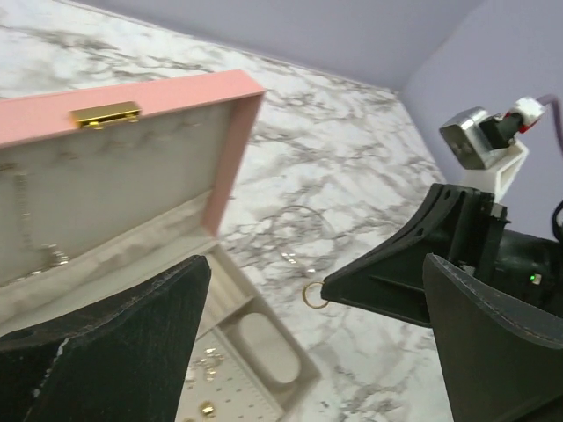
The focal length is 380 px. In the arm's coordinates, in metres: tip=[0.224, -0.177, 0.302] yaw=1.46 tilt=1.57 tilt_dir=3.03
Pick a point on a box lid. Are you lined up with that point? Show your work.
Box lid: at (115, 101)
Spot straight below the gripper: (145, 412)
Gap right in the picture ≈ -0.095 m
Gap up in the picture ≈ 0.089 m
Picture right, in the arm's axes = (cos(yaw), sin(yaw)) = (cos(1.46), sin(1.46)) = (0.111, 0.994)
Picture up, in the arm's axes = (-sin(yaw), cos(yaw)) = (-0.994, 0.111)
Move = gap right * picture right + gap up * picture up = -0.095 * (0.111, 0.994) + 0.089 * (-0.994, 0.111) = (-0.099, -0.085) m
New position = tip + move = (0.224, -0.177) + (-0.099, -0.085) = (0.125, -0.262) m
Distance to move = sqrt((-0.099)^2 + (-0.085)^2) = 0.130 m
Lined up (within 0.02 m)? 0.130 >= 0.02, so no
